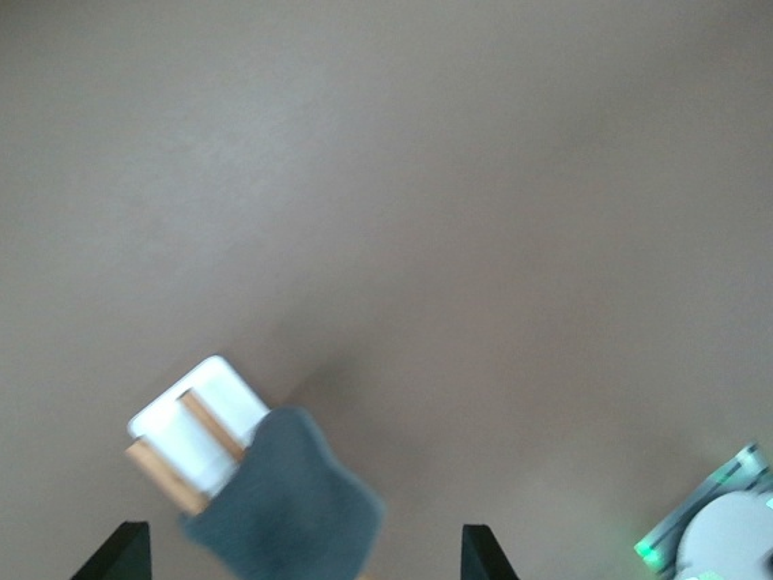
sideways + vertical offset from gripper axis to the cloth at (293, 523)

left by 0.028 m, down by 0.109 m

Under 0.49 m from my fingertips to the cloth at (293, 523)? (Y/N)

Y

